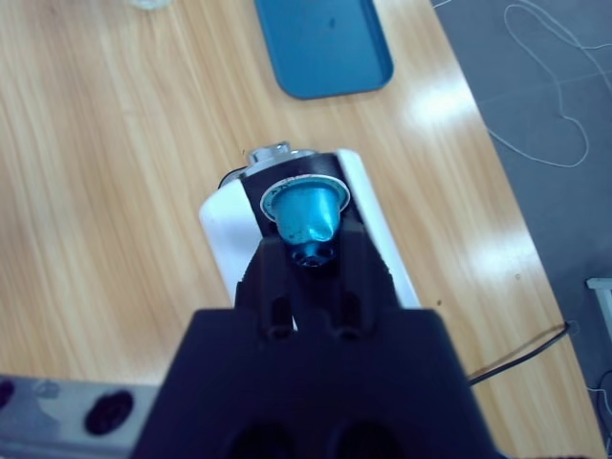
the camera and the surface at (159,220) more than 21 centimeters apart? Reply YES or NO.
YES
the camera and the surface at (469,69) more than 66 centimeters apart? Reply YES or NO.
YES
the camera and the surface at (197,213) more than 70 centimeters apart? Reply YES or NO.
NO
